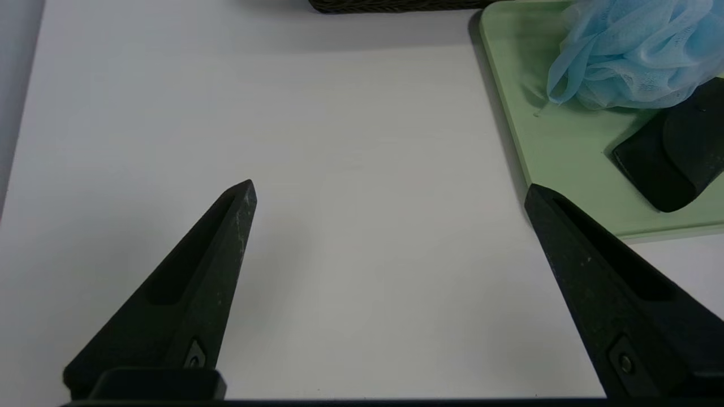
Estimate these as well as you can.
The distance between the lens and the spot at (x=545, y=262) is 11.8 in.
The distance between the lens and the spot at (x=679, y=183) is 11.8 in.
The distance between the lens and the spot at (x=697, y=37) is 10.8 in.
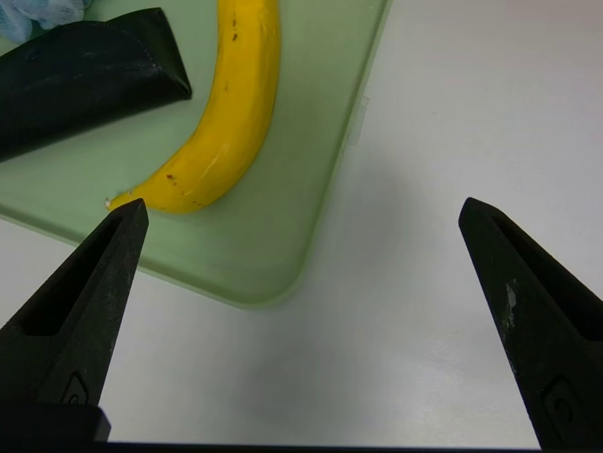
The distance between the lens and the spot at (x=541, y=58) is 9.5 in.
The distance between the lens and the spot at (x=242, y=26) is 9.0 in.
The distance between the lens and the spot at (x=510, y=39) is 9.6 in.
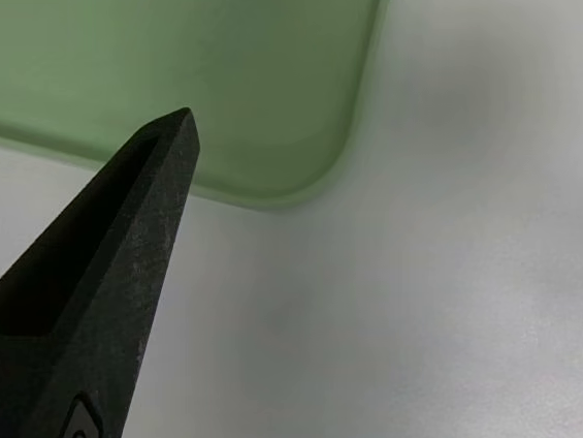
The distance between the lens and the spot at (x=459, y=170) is 9.6 in.
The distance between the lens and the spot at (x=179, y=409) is 10.7 in.
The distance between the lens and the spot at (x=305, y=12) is 9.9 in.
